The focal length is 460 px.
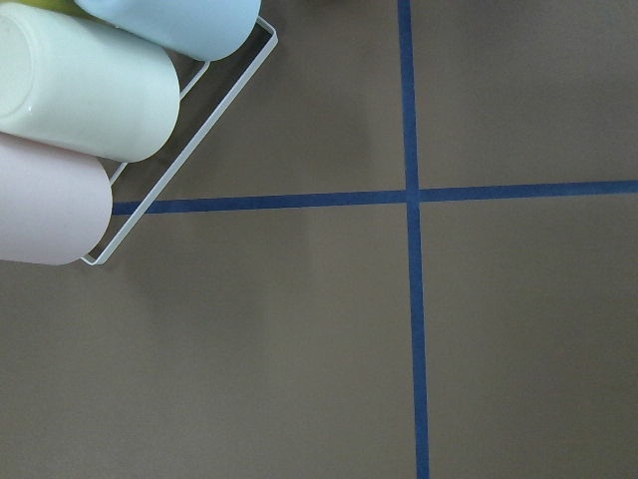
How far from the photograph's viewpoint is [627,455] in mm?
354

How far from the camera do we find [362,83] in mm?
358

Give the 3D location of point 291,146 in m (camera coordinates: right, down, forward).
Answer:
(-0.022, -0.074, 0.359)

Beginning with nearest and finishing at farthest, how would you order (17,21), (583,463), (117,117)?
(17,21) < (117,117) < (583,463)

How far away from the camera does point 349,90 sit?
35.8 cm

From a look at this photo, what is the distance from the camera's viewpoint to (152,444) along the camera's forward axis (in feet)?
1.187

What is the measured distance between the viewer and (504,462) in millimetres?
356

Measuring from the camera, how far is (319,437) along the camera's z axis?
0.359 metres

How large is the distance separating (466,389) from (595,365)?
101mm

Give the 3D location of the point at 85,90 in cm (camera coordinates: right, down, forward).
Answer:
(-11.2, -7.3, 22.1)

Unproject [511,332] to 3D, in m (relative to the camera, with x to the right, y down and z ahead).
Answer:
(0.148, 0.069, 0.356)

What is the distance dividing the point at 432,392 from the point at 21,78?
32.7cm

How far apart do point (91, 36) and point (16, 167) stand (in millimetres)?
72

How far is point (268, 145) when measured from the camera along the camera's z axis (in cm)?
36.0

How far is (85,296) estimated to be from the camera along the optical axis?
0.363 m

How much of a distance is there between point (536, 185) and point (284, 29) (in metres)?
0.228

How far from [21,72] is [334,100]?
8.41 inches

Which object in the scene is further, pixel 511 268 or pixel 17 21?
pixel 511 268

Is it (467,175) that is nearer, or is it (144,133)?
(144,133)

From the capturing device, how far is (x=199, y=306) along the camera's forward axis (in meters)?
0.361

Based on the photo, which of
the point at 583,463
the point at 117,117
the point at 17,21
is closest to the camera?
the point at 17,21

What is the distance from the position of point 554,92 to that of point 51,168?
0.348m
